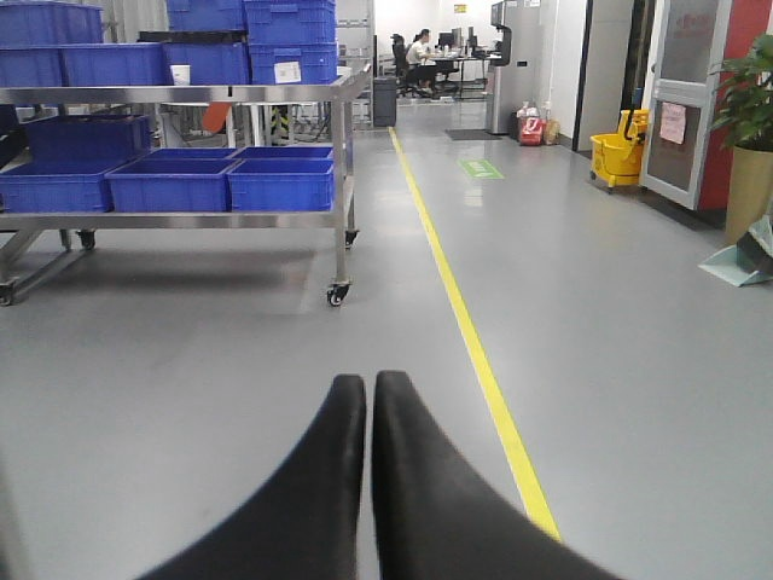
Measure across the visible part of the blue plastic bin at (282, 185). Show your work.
True size ≈ 40.1 cm
Endpoints: (231, 185), (333, 185)
Apparent size = 333 - 231 = 102 px
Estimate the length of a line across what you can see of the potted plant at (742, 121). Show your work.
True size ≈ 81.3 cm
Endpoints: (742, 58), (742, 235)
Apparent size = 235 - 58 = 177 px
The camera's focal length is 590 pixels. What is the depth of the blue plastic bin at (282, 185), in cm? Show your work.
Distance = focal length * true size / apparent size = 590 * 40.1 / 102 = 232.0 cm
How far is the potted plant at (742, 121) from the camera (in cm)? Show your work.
Distance = focal length * true size / apparent size = 590 * 81.3 / 177 = 271.0 cm
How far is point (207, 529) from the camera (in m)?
1.330
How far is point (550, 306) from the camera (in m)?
2.412
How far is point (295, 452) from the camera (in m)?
0.084
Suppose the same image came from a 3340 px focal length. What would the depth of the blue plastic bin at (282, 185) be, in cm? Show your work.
Distance = focal length * true size / apparent size = 3340 * 40.1 / 102 = 1313.1 cm
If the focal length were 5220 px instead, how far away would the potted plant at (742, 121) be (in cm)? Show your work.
Distance = focal length * true size / apparent size = 5220 * 81.3 / 177 = 2397.7 cm
